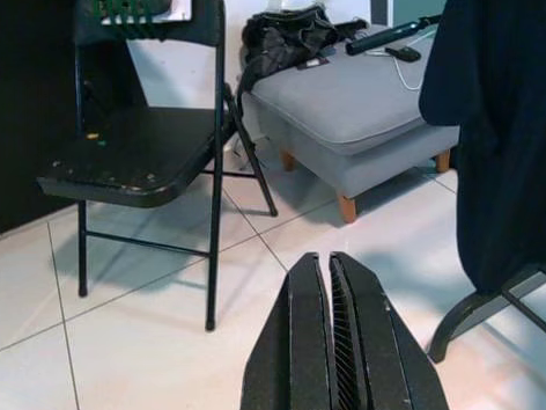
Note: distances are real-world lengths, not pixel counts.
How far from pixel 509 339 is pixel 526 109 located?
1.740 feet

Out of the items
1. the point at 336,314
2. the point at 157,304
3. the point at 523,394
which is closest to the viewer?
the point at 336,314

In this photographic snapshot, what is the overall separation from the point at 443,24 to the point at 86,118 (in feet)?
2.817

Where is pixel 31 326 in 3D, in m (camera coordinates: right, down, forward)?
(-0.564, 0.283, 1.097)

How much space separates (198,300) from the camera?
108.7 cm

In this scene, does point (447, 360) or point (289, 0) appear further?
point (289, 0)

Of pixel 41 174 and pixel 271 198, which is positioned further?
pixel 271 198

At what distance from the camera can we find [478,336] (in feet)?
3.000

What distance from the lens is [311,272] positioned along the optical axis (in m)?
0.097

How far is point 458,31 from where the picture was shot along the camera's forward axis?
523 mm

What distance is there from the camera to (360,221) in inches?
47.37

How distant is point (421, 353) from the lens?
0.256ft

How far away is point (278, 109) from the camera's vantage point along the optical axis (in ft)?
3.736

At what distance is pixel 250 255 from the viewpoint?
1.174 m

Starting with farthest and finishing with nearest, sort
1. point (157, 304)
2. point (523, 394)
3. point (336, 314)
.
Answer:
point (157, 304) → point (523, 394) → point (336, 314)

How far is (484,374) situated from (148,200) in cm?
69.9

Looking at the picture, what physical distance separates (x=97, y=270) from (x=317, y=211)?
23.39 inches

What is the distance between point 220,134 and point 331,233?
41.1cm

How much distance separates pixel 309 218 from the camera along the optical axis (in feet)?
4.087

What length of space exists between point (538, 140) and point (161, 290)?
86.3 centimetres

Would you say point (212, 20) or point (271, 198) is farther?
point (271, 198)

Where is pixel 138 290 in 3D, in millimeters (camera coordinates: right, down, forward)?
(-326, 206, 1137)

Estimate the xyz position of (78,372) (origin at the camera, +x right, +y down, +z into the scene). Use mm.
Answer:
(-411, 353, 988)
